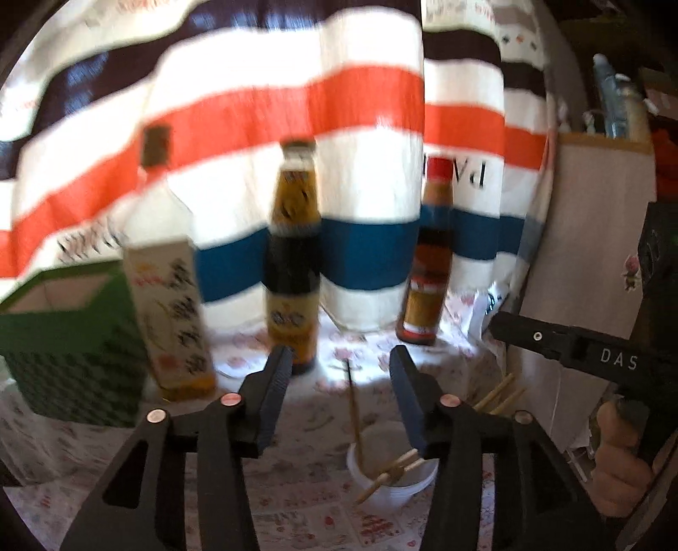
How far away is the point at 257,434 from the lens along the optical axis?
6.7 cm

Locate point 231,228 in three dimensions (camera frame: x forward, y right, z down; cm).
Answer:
(23.0, -10.0, -5.2)

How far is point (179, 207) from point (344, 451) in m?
0.349

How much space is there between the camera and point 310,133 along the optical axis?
0.217 meters

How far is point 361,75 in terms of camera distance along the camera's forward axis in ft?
0.541

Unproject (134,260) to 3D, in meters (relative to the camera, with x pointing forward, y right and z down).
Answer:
(0.156, -0.156, -0.018)

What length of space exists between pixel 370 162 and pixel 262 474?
38.4 centimetres

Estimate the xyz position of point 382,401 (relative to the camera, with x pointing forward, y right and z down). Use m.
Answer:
(0.291, 0.056, 0.144)

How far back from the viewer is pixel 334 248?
24.1 cm

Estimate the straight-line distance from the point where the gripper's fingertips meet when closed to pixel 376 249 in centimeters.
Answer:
11.8

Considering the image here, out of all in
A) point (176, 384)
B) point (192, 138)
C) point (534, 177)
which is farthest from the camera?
point (534, 177)

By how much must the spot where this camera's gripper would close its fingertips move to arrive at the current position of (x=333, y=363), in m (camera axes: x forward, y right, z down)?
(0.175, -0.004, 0.062)

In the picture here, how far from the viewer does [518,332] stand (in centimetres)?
13.1

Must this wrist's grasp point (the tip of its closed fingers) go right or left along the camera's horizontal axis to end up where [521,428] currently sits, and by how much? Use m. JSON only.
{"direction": "right", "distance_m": 0.060}

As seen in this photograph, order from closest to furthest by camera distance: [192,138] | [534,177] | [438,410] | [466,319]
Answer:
[438,410] → [192,138] → [534,177] → [466,319]

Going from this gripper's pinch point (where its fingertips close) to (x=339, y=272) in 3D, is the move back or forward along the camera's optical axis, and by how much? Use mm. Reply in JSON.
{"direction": "forward", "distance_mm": 113}

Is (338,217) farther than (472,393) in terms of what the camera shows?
No

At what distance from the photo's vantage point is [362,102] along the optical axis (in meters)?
0.176

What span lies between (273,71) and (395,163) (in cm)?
14.8

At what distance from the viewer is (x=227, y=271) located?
247 mm

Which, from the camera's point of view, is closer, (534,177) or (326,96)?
(326,96)

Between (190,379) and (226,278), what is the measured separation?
11.0cm

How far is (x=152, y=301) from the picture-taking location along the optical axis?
174 mm

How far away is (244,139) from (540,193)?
15.10 inches

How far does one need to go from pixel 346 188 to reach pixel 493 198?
201 millimetres

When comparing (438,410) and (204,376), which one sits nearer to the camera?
(438,410)

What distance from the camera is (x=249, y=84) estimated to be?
0.176m
